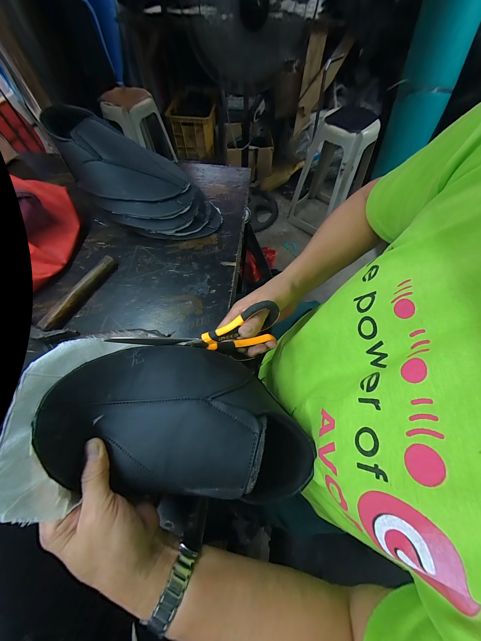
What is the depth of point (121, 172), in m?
0.406
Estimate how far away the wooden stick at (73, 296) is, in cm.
39.5
